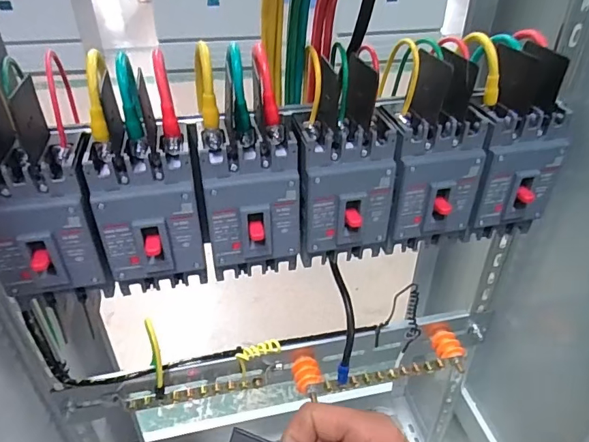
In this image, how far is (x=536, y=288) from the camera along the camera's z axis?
0.62 meters

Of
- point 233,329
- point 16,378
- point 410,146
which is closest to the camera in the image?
point 410,146

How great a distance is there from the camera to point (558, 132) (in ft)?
1.33

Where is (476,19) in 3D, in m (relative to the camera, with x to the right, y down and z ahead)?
(0.233, -0.258, 0.588)

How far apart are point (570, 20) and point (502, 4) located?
0.15 m

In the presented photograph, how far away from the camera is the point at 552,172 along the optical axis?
1.376 feet

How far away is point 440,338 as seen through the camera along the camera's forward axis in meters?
0.63

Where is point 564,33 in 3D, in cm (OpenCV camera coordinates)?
(25.0, -17.3, 42.5)

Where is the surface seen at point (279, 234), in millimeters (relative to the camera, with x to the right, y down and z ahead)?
(-13, 12, 389)

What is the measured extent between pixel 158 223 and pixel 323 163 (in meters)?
0.14

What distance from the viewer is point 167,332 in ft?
3.91

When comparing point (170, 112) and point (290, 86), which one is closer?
point (170, 112)

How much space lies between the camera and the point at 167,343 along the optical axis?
117.2 cm

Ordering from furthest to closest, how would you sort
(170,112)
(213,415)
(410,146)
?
(213,415)
(410,146)
(170,112)

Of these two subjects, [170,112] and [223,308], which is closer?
[170,112]

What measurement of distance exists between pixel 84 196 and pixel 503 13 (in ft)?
1.68

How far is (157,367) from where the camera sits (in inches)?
20.91

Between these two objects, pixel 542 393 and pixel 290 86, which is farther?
pixel 542 393

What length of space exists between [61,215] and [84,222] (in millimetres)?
17

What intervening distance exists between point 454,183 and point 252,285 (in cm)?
98.0

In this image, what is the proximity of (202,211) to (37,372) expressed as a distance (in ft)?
1.12

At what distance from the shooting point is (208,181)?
0.35 meters

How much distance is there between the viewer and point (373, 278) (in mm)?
1370
